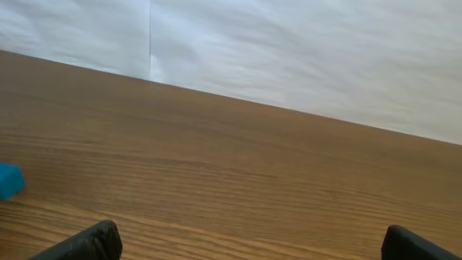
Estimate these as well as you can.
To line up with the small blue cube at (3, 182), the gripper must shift left.
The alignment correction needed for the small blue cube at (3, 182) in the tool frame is 26 cm to the left and 8 cm down.
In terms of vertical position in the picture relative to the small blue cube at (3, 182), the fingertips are further down.
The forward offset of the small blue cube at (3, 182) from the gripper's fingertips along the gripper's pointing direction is 16 cm.
